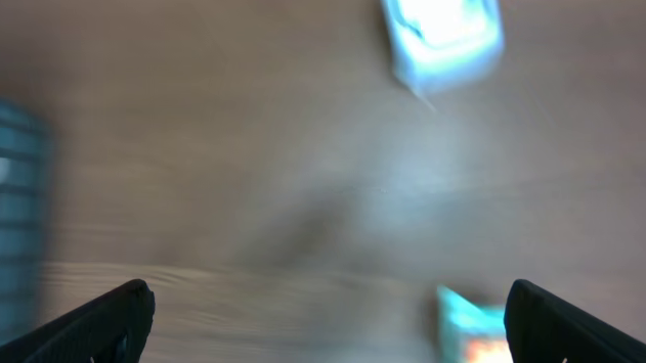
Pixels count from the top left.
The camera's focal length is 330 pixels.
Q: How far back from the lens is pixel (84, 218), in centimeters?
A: 41.0 centimeters.
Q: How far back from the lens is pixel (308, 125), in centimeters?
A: 38.9 centimeters.
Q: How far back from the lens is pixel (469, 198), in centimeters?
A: 35.9 centimeters.
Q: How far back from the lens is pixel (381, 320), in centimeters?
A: 35.6 centimeters.
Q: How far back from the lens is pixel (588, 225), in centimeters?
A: 34.1 centimeters.
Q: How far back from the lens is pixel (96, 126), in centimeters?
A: 42.2 centimeters.
